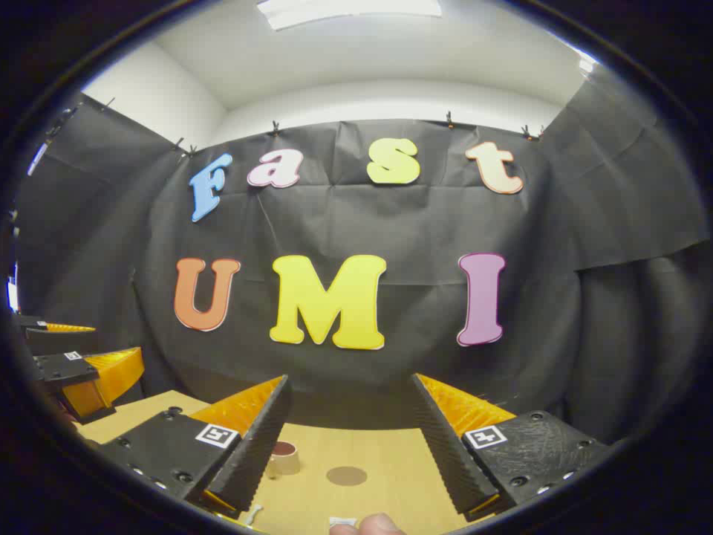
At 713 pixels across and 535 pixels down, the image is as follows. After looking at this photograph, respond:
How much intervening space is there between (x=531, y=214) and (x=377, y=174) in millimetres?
695

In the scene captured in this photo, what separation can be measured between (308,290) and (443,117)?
151.0 cm

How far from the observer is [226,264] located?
805mm

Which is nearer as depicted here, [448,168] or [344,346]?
[344,346]

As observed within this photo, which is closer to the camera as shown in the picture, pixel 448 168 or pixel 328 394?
pixel 328 394

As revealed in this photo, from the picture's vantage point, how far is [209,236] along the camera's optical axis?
85.9 centimetres

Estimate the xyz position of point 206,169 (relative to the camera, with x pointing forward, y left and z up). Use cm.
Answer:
(100.5, 80.8, 61.3)

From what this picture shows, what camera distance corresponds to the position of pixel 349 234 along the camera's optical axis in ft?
2.702

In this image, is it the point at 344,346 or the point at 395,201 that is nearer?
the point at 344,346

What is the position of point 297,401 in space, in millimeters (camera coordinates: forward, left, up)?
(635, 189, -484)

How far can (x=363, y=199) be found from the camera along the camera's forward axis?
89.4 cm

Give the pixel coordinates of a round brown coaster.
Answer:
[346, 476]

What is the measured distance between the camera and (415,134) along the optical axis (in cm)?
105.7

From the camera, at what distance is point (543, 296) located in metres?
0.675

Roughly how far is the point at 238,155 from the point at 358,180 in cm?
69.4

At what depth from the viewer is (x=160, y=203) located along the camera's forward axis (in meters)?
0.865

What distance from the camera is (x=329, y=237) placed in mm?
819

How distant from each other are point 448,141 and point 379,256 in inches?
33.99
